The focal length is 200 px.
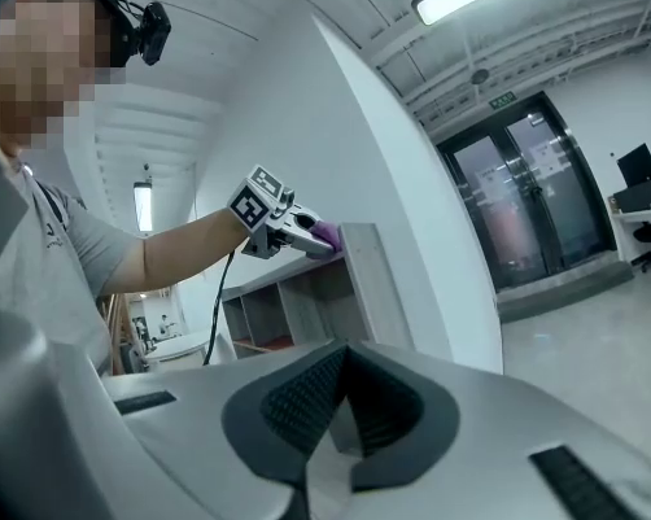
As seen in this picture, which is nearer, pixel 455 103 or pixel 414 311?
pixel 414 311

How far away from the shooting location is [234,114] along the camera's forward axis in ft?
3.442

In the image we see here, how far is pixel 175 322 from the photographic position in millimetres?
5231

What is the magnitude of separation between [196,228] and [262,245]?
13.0 cm

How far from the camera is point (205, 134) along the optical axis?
156.8 centimetres

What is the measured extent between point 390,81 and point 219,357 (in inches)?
127.29

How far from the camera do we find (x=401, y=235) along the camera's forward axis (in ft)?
1.321

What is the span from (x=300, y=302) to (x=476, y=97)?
2.761 m

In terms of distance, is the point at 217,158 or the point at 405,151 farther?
the point at 217,158

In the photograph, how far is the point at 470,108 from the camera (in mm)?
1570

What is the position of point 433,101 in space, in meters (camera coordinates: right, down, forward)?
(1.250, -1.874, 1.659)

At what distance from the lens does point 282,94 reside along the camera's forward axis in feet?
2.179

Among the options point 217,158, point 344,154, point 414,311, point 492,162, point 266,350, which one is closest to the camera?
point 414,311

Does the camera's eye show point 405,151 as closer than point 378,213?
No

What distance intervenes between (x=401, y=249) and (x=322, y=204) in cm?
27.9

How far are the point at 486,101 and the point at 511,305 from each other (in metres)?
2.569

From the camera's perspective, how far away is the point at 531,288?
1762 mm

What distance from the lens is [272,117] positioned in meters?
0.720

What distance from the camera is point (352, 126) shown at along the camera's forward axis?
1.487 ft

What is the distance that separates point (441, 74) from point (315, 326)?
2311 millimetres

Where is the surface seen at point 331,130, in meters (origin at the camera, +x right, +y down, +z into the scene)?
(0.009, -0.382, 0.505)

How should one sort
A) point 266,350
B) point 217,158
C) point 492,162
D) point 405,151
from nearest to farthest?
1. point 405,151
2. point 266,350
3. point 217,158
4. point 492,162

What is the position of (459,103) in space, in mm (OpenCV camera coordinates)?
(1685, -2003, 1677)
